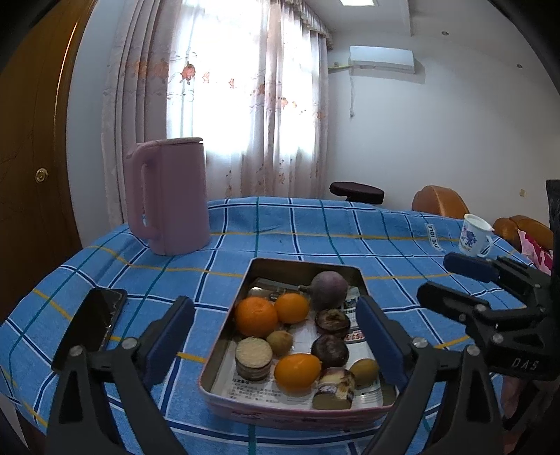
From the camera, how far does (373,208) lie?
0.501m

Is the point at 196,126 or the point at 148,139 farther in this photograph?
the point at 196,126

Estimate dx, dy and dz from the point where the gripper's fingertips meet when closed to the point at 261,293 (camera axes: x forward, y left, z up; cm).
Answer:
(15.1, 1.7, -3.8)

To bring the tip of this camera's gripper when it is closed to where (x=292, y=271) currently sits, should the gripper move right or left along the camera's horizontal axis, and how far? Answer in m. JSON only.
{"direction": "right", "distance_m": 0.026}

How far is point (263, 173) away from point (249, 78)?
69.6 centimetres

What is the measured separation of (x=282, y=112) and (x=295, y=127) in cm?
32.1

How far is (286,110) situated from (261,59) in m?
0.557

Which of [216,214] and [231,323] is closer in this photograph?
[231,323]

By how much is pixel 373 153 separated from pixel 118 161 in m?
2.509

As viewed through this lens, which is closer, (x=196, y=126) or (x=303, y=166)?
(x=196, y=126)

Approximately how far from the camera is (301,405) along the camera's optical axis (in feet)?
0.464

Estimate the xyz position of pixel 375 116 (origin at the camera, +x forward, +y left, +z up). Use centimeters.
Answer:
(203.5, -121.6, 147.0)

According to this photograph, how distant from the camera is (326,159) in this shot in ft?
8.245

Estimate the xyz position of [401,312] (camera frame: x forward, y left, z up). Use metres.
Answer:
(0.247, -0.177, -0.101)

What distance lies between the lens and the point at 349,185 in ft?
7.126

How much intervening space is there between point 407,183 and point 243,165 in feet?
6.334

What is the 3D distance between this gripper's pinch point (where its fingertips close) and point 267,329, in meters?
0.092

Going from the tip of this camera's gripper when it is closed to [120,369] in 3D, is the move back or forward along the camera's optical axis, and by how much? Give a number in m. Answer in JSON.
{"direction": "back", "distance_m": 0.080}

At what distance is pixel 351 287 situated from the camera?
278 millimetres

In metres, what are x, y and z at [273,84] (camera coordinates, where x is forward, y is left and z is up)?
(1.309, 0.005, 1.171)

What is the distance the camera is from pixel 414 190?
6.860 feet

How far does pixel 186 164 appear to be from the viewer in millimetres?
336

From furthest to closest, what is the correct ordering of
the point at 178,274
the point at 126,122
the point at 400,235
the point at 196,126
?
the point at 196,126, the point at 126,122, the point at 400,235, the point at 178,274

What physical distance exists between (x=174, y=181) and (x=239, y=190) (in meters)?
1.090

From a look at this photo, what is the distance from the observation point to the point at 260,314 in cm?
20.4

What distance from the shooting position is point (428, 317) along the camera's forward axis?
0.752 ft

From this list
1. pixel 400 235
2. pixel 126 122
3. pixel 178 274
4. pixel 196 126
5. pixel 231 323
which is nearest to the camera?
pixel 231 323
